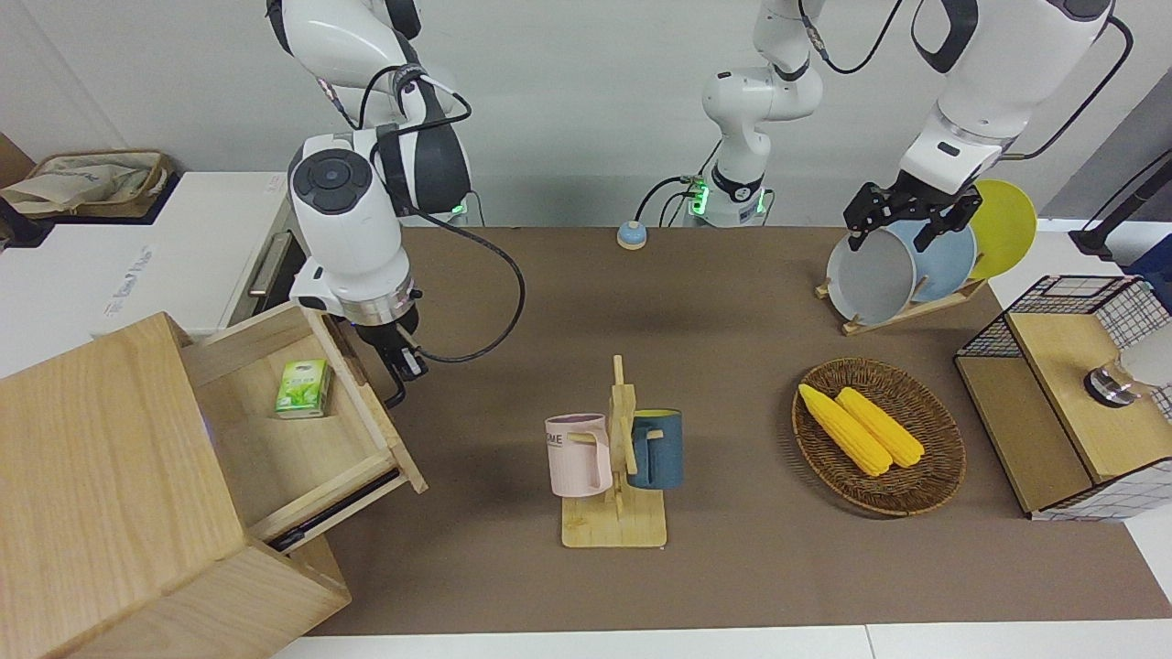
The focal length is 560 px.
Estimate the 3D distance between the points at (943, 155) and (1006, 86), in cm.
7.6
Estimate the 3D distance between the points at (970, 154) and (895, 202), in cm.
11.5
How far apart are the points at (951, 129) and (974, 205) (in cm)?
15.7
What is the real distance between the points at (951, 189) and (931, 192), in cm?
7.1
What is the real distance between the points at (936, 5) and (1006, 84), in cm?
12.4
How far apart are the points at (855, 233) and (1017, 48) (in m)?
0.27
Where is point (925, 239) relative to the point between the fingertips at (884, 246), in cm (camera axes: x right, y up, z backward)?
4.4, 0.7, 1.9
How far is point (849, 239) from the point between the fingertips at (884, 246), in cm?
5.6
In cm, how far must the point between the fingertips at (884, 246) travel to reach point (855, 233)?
6.6
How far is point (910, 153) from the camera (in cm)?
59.1
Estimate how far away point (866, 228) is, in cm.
72.5
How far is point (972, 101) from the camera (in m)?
0.56
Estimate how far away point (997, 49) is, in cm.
52.0
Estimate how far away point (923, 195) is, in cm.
65.4
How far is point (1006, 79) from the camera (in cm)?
52.5
